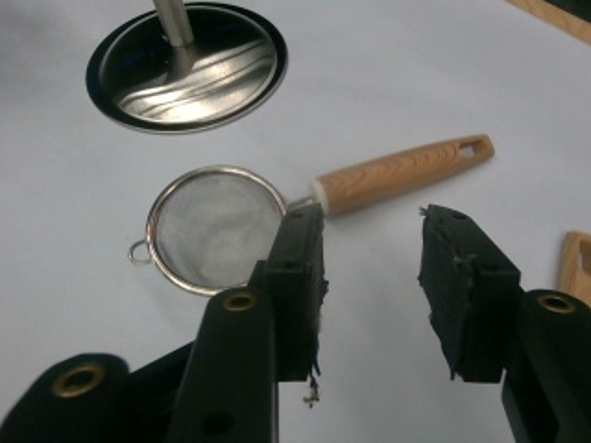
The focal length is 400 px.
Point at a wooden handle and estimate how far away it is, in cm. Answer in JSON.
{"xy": [403, 170], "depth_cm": 22.8}
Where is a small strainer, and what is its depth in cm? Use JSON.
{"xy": [218, 209], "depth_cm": 23.6}
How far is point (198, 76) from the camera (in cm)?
28.6
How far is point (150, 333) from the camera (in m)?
0.20
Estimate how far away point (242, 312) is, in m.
0.07
